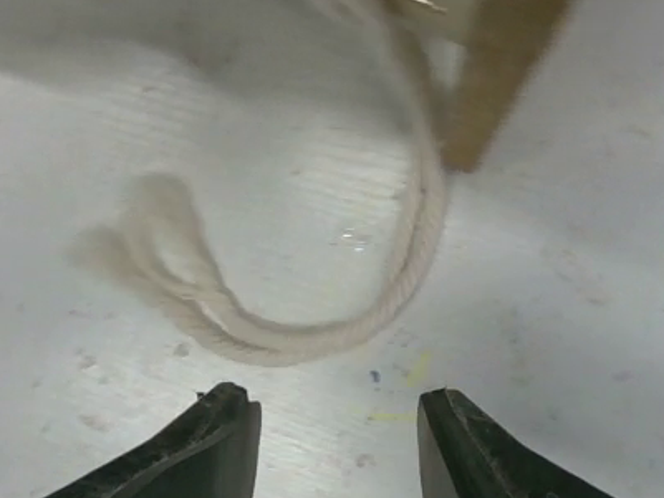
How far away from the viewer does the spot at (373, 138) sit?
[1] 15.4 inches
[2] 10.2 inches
[2] 10.2 inches
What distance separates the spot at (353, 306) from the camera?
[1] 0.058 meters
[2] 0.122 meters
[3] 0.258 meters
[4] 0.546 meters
[3] 0.258 meters
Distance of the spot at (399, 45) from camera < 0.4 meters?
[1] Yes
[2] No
[1] Yes
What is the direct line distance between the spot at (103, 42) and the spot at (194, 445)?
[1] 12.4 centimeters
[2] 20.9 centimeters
[2] 20.9 centimeters
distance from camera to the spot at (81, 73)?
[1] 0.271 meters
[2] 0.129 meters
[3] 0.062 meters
[1] 0.271 meters
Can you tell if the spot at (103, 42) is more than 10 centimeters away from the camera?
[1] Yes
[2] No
[1] Yes
